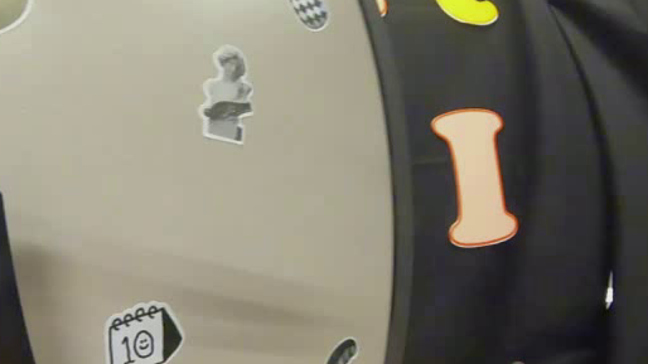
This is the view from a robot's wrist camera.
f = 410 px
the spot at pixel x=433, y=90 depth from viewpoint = 0.94 m
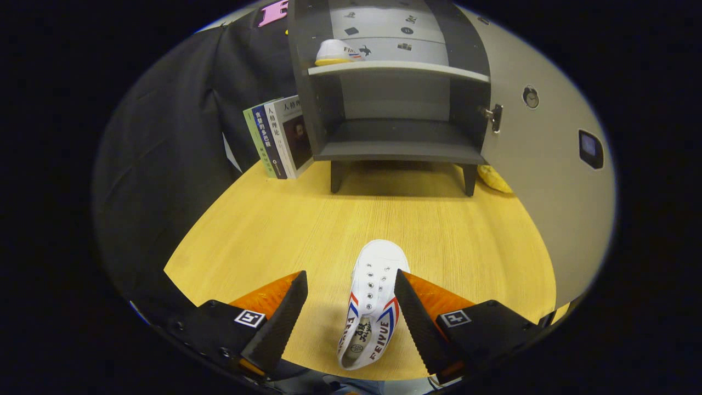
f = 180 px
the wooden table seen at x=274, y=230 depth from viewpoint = 0.28 m
